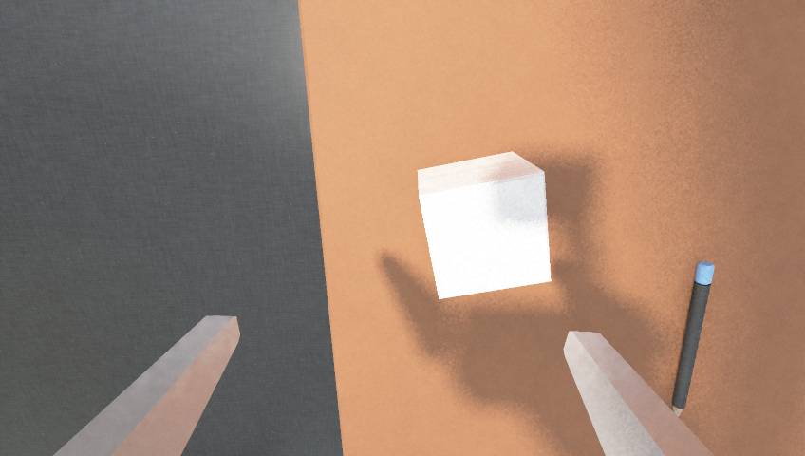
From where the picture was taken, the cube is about 13.8 cm away.
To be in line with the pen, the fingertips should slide 16.7 cm right.
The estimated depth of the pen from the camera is 20.4 cm.
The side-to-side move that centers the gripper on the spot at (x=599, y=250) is 10.6 cm right.
